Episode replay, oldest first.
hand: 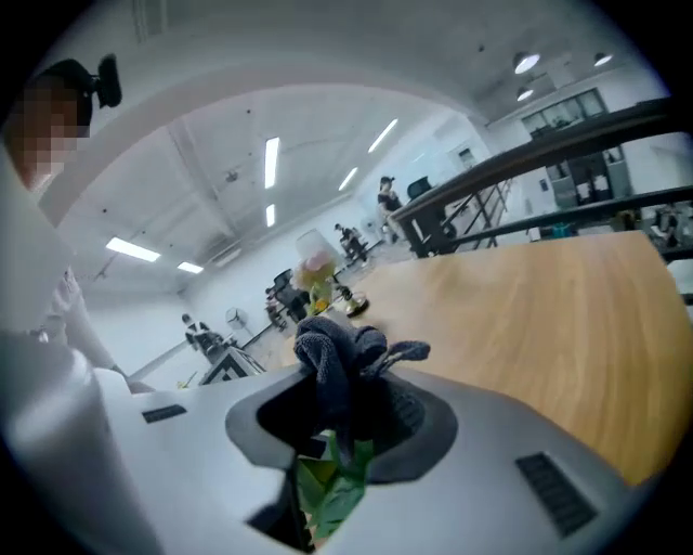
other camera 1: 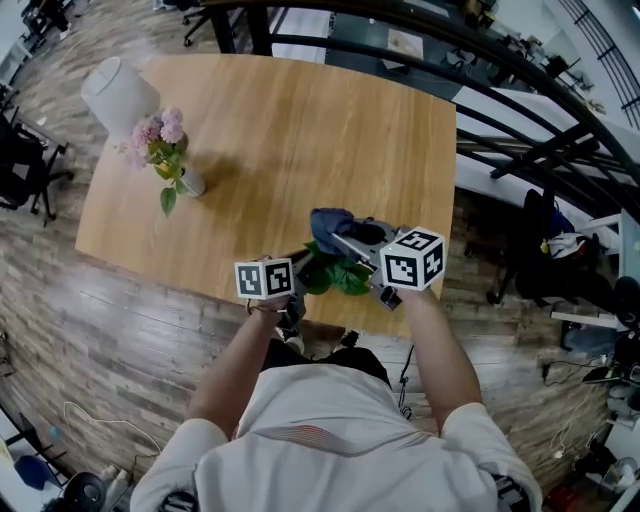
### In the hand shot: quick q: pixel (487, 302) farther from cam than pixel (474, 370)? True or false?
true

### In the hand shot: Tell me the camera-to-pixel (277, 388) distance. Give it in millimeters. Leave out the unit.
73

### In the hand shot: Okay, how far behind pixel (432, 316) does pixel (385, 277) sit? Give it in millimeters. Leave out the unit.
434

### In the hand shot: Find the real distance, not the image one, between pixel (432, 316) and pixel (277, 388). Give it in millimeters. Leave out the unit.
398

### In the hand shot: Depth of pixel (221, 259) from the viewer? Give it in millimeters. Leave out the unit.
4330

